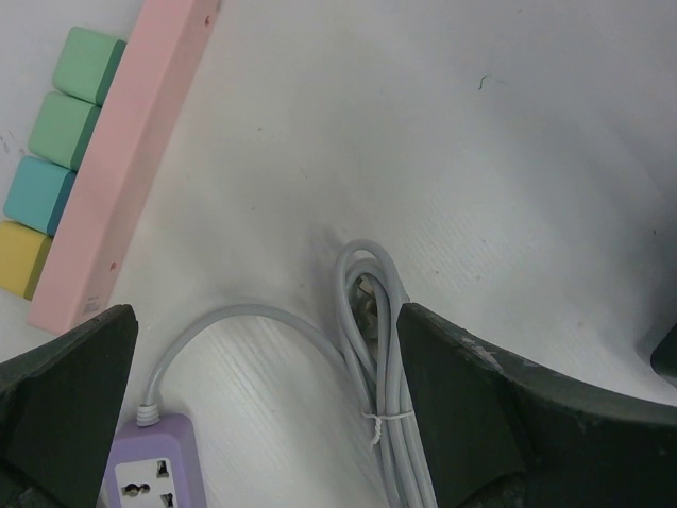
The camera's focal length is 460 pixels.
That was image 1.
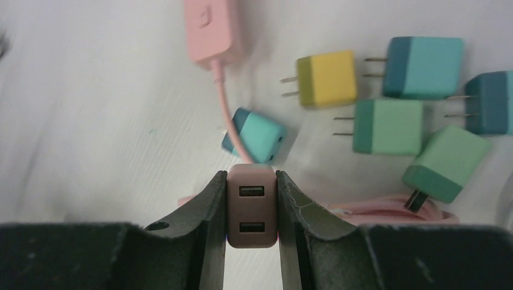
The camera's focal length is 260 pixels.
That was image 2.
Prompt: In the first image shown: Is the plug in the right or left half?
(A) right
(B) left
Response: B

